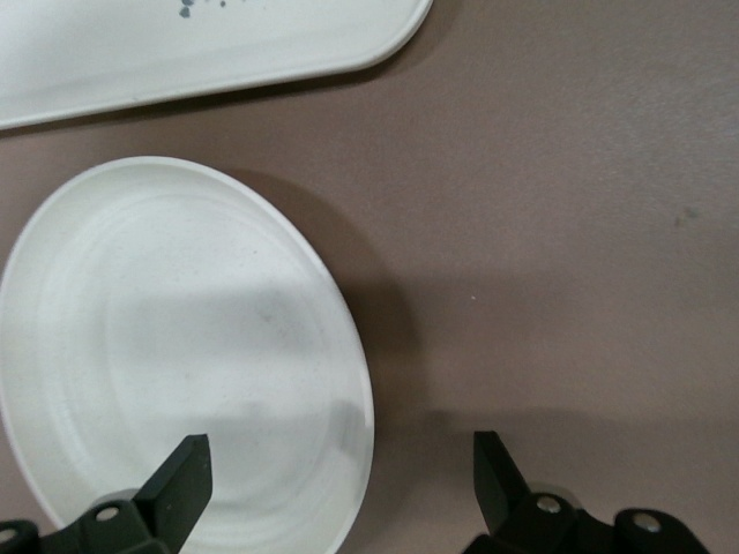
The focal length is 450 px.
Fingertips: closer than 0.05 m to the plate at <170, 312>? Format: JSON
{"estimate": false}

